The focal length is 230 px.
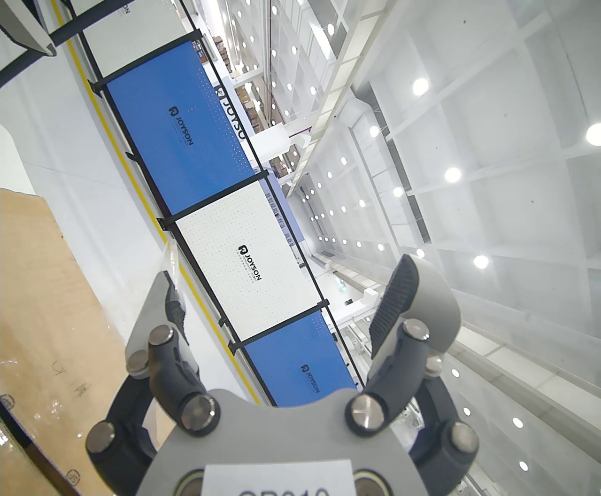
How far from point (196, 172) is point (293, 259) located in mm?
1298

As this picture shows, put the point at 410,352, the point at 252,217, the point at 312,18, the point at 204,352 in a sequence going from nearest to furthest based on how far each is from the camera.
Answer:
the point at 410,352 → the point at 204,352 → the point at 252,217 → the point at 312,18

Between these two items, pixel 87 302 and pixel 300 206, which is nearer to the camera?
pixel 87 302

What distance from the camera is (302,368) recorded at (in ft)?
8.03

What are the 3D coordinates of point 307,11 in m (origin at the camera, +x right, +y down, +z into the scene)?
(0.291, -4.736, 4.104)

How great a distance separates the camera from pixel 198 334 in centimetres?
181.3

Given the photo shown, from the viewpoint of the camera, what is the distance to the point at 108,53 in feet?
6.55

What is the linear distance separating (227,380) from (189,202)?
5.489ft

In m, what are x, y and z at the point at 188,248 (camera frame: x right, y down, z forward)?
(-1.041, 0.000, 2.250)

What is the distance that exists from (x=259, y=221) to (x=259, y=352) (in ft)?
4.50

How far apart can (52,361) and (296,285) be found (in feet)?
7.35

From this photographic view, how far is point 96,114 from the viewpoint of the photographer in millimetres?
1794

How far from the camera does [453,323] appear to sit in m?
0.08

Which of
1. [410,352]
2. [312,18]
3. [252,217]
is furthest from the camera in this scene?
[312,18]

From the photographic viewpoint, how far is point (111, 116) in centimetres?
201.7

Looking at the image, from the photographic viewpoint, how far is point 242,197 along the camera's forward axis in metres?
2.26

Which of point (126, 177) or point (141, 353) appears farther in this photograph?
point (126, 177)

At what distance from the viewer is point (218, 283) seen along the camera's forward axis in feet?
7.60

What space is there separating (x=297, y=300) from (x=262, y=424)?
238.0cm

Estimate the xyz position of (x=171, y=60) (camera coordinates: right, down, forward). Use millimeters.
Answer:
(-1202, -1876, 2087)

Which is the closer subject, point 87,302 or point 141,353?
point 141,353

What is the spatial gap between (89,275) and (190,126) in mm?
1694

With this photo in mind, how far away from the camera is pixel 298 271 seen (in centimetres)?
235.2
